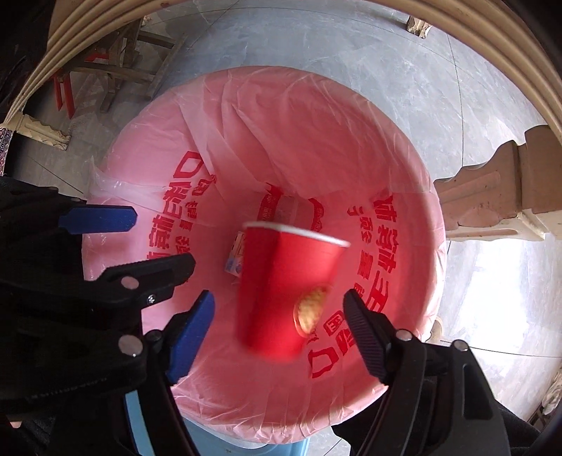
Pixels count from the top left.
Query: Is pixel (322, 243) less than 200 millimetres from the camera? Answer yes or no.
Result: Yes.
Query: If I'm looking through this camera, how far away is the red paper cup located at (285, 288)?
Result: 133 millimetres.
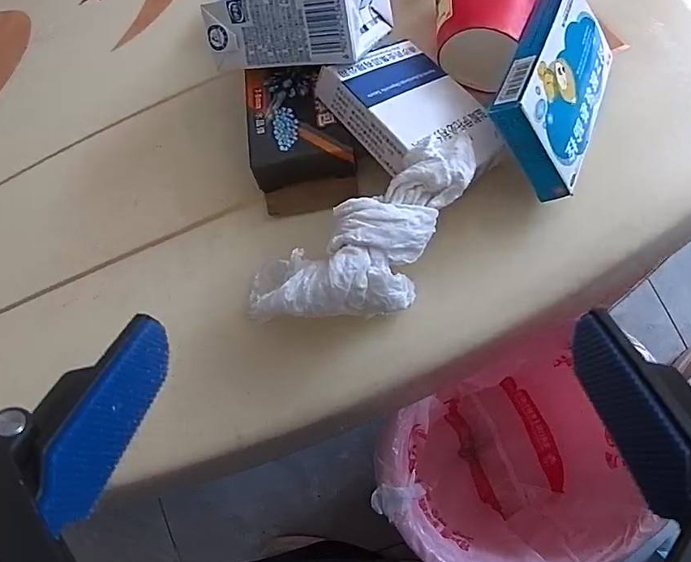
Query: Is the cream table located at (47, 177) less than 200 millimetres from the camera? Answer yes or no.
Result: No.
Query: If I'm looking through this camera, how far away is the red paper cup located at (482, 6)?
Result: 221 millimetres.
